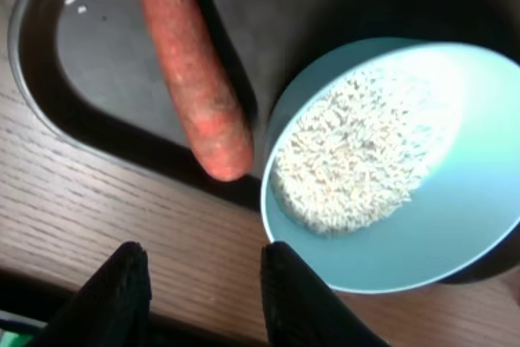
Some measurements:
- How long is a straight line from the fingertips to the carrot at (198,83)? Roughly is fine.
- 9 cm
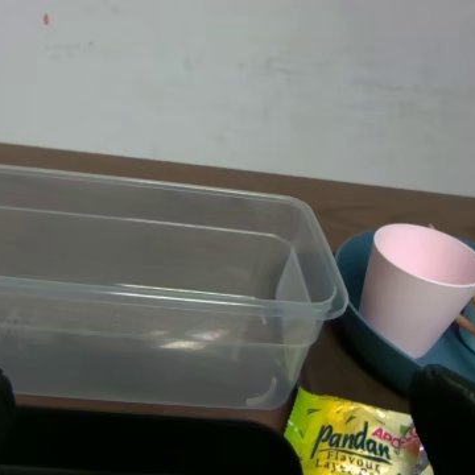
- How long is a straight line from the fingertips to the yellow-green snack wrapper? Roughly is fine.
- 18 cm
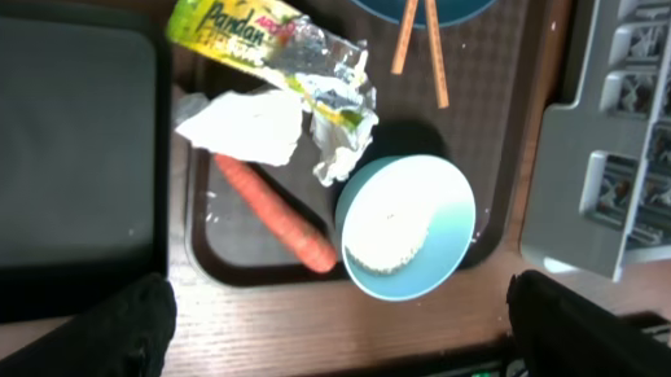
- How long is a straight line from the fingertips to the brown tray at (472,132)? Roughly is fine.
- 32 cm
